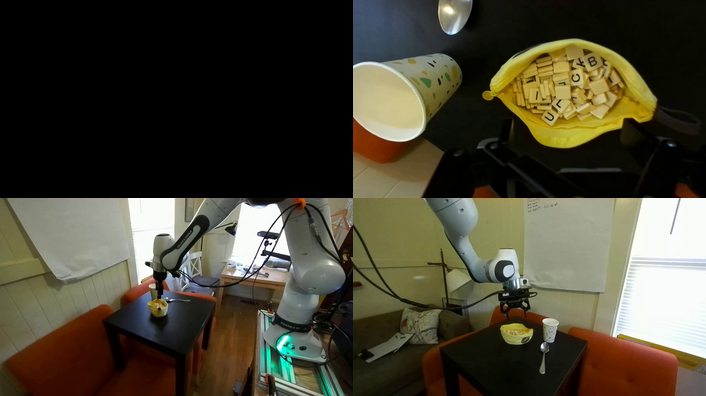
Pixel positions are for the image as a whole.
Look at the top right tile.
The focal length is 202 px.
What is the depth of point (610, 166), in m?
0.330
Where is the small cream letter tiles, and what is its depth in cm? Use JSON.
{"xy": [563, 92], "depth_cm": 24.8}
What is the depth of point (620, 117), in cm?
23.1
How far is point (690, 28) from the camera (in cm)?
23.1
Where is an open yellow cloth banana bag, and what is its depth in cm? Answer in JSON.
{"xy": [563, 139], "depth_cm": 25.1}
